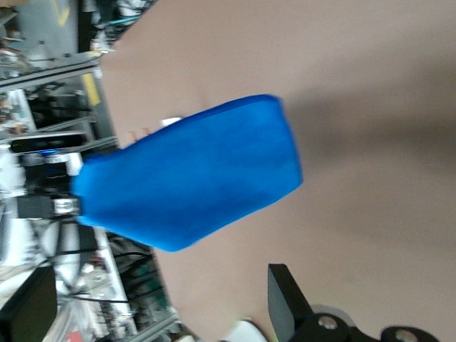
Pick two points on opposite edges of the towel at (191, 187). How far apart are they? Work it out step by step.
Actual size ≈ 14.4 cm
Opposite edges: (165, 126), (211, 234)
Size in the image = √((211 − 165)² + (234 − 126)²) = 117 px
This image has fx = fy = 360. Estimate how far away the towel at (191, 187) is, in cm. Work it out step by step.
Distance = focal length × actual size ÷ size in the image = 360 × 14.4 ÷ 117 = 44.3 cm
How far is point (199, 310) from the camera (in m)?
1.37
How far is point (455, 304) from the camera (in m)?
0.51
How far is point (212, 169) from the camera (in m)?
0.42
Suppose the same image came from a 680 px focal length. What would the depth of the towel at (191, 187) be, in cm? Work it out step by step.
Distance = focal length × actual size ÷ size in the image = 680 × 14.4 ÷ 117 = 83.7 cm
